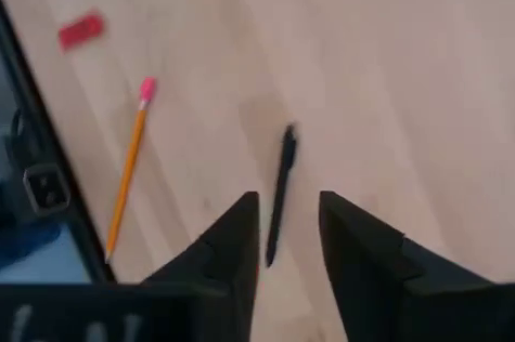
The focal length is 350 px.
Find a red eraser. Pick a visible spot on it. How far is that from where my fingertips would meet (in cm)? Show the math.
Where the fingertips would meet: pixel (289, 205), depth: about 10.9 cm
Red eraser: pixel (86, 28), depth: about 35.6 cm
Forward = object depth - fingertip depth = 35.6 - 10.9 = 24.7 cm
Right of the fingertips: about -18.3 cm
Down from the fingertips: about -13.8 cm
Distance = sqrt(forward^2 + right^2 + down^2) = sqrt(24.7^2 + (-18.3)^2 + (-13.8)^2) = 33.7 cm
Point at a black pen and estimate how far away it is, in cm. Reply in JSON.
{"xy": [291, 136], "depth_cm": 34.4}
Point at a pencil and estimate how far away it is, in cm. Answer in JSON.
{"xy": [149, 83], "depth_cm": 35.3}
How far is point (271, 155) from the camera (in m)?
0.350
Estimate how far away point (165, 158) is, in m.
0.363
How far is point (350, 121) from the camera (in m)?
0.338
